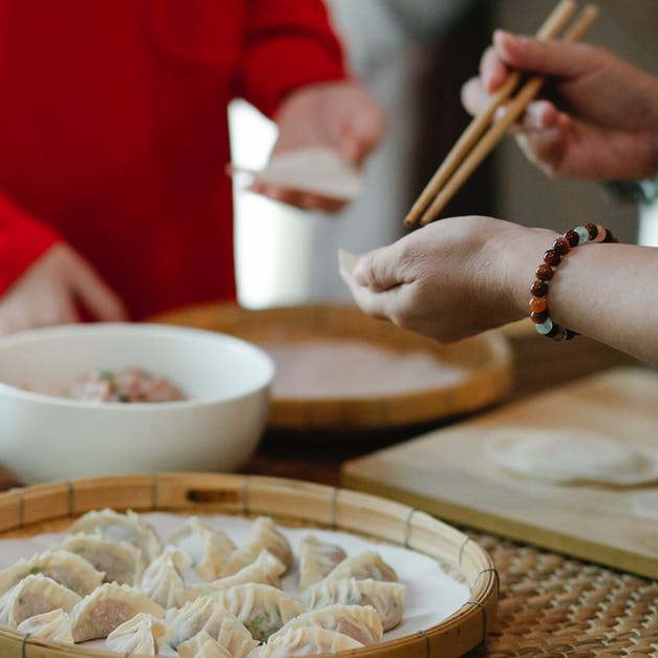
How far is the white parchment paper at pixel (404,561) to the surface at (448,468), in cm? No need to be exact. 17 cm
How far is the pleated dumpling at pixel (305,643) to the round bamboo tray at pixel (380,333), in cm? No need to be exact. 60 cm
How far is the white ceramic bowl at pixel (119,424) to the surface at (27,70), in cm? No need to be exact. 43 cm
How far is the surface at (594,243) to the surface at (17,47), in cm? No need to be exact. 62 cm
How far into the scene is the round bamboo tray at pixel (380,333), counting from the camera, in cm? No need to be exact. 142 cm
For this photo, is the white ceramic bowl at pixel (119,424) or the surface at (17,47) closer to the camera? The white ceramic bowl at pixel (119,424)
